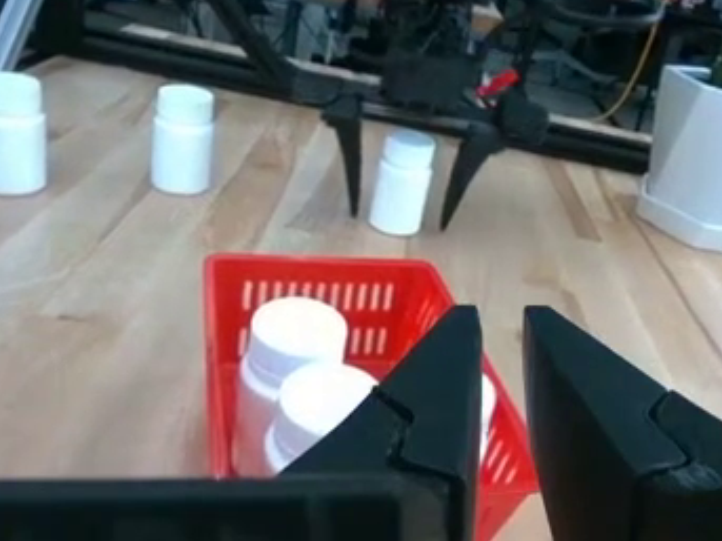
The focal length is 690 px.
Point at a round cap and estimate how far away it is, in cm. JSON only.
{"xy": [186, 102], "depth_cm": 47.5}
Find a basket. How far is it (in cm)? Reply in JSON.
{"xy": [392, 299], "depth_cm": 36.0}
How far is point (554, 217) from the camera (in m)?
0.615
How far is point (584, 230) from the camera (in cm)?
60.5
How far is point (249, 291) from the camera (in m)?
0.331
